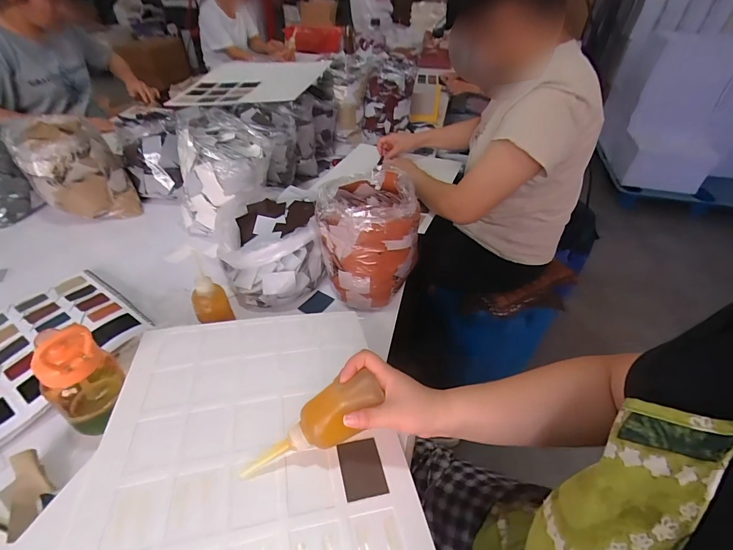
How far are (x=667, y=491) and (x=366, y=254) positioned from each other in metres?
0.532

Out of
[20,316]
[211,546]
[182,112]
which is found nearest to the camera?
[211,546]

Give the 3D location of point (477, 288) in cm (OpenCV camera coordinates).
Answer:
(32.4, 4.1, 106.8)

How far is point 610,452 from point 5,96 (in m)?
1.751

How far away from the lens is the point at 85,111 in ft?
4.703

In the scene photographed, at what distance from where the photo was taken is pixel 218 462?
422 millimetres

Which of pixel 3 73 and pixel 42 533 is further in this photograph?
pixel 3 73

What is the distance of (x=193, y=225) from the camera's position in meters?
0.908

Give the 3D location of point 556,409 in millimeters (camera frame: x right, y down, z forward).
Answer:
(206, 146, 395)

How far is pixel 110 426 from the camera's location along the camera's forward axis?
0.465m

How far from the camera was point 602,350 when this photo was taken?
1.884 m

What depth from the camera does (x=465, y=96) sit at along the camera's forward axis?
2.073m

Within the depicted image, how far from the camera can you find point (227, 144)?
0.882m

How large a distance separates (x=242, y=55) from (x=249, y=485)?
8.056ft

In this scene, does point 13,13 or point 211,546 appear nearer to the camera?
point 211,546

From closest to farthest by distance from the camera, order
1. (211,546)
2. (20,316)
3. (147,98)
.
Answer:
(211,546) → (20,316) → (147,98)

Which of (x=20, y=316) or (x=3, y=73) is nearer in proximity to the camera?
(x=20, y=316)

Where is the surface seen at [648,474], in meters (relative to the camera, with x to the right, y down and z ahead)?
(0.168, 0.119, 0.216)

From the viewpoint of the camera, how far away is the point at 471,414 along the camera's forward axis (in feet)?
1.332

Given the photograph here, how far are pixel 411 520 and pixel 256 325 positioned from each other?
0.377 m

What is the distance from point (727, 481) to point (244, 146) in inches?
38.34

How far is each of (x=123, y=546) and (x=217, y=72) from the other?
1.451 metres

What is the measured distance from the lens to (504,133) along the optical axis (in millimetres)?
694
